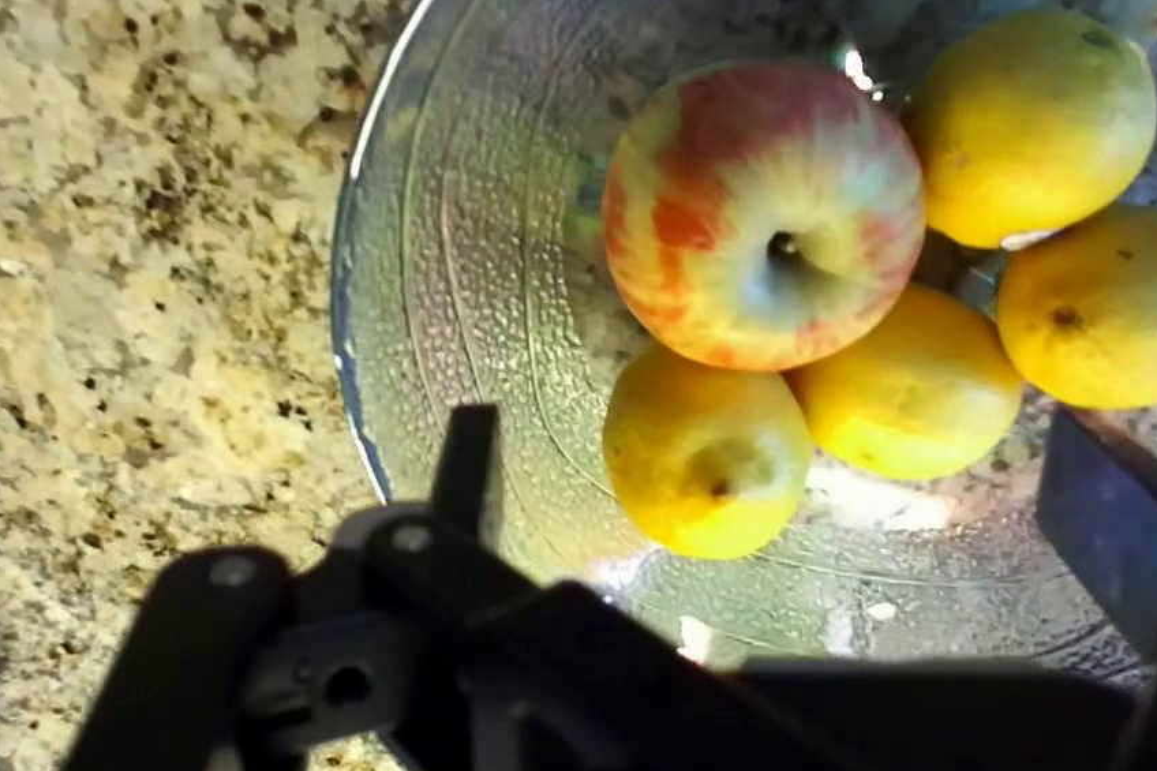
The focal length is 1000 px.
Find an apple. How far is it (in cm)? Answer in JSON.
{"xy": [763, 197], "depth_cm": 23.3}
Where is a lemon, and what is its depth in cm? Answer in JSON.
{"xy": [1036, 108], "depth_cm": 24.1}
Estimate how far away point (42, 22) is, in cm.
31.5
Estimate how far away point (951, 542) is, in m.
0.376
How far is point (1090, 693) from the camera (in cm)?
9.4
